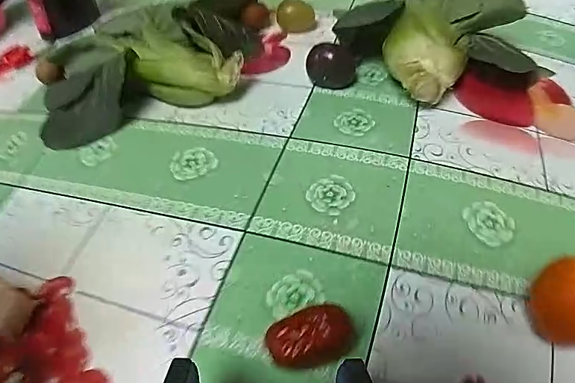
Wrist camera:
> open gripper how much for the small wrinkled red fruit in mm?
~20 millimetres
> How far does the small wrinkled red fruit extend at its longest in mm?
~29 millimetres
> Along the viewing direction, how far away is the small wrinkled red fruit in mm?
~142 millimetres
